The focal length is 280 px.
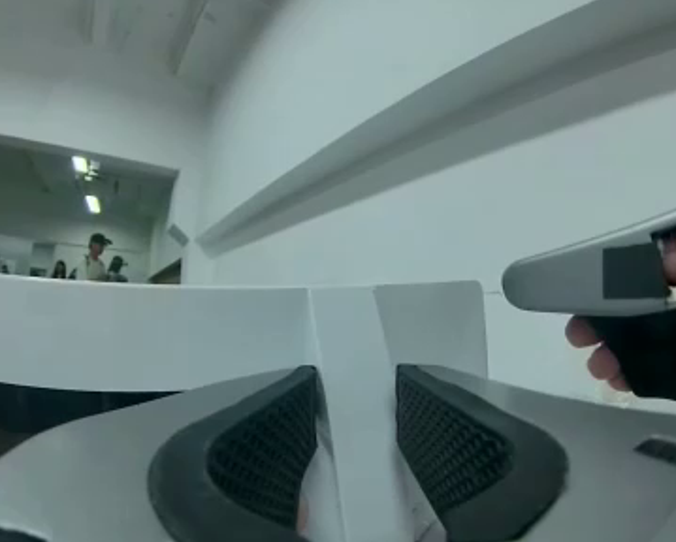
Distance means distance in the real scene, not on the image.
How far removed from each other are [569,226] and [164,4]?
295.8 cm

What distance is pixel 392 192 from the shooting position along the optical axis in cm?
87.1

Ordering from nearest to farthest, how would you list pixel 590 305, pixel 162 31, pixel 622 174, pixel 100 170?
pixel 590 305 → pixel 622 174 → pixel 162 31 → pixel 100 170

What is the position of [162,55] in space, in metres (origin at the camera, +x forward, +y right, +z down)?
(2.042, -1.743, -1.996)

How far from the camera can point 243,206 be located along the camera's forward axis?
147.6cm

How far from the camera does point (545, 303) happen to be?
11.3 cm

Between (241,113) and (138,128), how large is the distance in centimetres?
124.5

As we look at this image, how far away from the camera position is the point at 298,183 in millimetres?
1199

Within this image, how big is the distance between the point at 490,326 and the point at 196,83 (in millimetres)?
3176

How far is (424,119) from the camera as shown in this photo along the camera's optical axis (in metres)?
0.73

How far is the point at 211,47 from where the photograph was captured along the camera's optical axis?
1912mm

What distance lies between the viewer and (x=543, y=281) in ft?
0.37

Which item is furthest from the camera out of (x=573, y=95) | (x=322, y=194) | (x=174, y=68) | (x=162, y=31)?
(x=174, y=68)

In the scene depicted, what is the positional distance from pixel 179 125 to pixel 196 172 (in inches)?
19.39

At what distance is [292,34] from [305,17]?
0.12m

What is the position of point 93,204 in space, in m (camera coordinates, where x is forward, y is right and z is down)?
(3.869, -4.078, -0.958)

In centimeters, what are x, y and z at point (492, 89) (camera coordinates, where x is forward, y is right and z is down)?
(57.3, 39.4, -45.6)

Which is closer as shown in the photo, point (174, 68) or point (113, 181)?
point (174, 68)

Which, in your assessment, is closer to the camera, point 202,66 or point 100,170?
point 202,66

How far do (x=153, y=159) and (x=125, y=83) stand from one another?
0.80 metres

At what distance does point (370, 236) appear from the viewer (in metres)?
0.95

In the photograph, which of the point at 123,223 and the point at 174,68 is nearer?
the point at 174,68

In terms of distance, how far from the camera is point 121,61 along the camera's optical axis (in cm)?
185.7
